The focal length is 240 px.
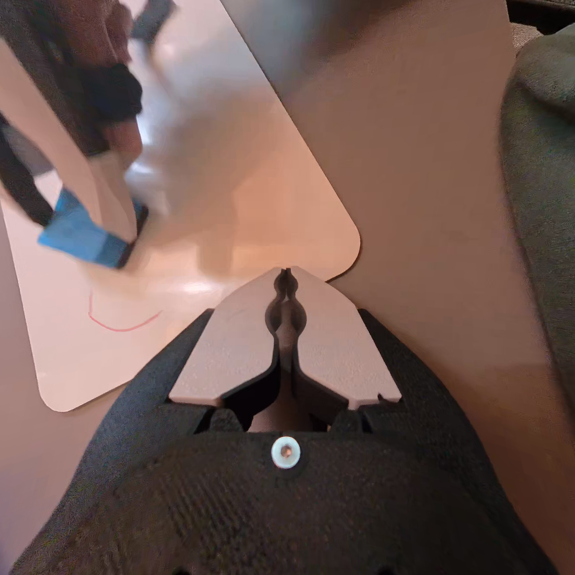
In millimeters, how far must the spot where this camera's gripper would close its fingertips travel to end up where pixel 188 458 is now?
107

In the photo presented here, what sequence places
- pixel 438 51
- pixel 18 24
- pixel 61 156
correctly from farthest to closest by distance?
pixel 438 51 > pixel 61 156 > pixel 18 24

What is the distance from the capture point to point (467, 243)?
5.41 inches

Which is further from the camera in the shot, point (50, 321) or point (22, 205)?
point (50, 321)

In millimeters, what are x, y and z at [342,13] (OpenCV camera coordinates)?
(40, -201, 177)

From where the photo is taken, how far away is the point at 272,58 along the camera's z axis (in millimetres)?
179

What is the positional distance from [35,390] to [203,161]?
7.65 inches

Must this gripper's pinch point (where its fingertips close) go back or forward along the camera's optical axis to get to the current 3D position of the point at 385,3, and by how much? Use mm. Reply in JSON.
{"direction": "forward", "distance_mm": 28}

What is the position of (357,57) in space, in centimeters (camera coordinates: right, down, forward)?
(4.9, -16.1, 16.9)

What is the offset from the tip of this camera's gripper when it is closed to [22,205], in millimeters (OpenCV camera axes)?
(-161, -41, 2)

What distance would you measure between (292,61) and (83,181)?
6.44 inches

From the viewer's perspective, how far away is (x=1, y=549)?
0.483 feet

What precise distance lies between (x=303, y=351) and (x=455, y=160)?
153 mm

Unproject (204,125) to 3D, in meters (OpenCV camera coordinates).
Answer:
(-0.061, -0.120, 0.178)

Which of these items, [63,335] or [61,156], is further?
[63,335]

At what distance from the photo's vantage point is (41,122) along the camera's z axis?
10.7 centimetres

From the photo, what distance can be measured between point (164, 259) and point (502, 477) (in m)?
0.22

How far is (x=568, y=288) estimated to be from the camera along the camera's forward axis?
11.7cm

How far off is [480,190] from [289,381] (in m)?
0.16

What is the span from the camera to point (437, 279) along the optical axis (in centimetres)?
13.7

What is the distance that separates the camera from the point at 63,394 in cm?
15.9

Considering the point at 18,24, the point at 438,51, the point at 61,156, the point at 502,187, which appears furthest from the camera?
the point at 438,51

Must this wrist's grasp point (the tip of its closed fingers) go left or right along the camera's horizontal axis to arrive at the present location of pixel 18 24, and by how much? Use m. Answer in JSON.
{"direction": "left", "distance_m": 0.094}

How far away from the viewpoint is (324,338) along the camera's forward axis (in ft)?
0.27

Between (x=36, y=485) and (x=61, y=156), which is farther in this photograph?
(x=36, y=485)

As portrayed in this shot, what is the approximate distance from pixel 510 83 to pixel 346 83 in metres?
0.10

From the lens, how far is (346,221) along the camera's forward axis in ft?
0.49
